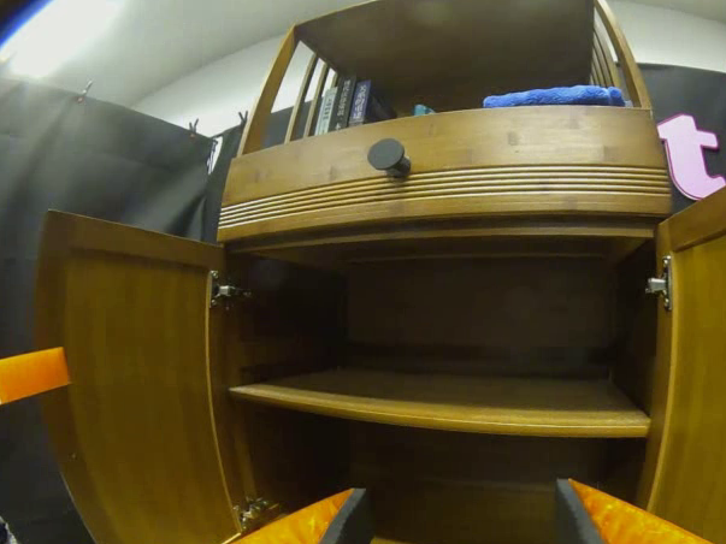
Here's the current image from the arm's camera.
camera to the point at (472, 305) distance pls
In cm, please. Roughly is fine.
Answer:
approx. 75 centimetres
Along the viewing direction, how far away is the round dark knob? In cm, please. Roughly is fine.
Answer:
approx. 40 centimetres
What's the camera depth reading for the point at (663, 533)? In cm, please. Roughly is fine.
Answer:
approx. 6 centimetres
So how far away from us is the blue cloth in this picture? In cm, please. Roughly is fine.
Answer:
approx. 39 centimetres
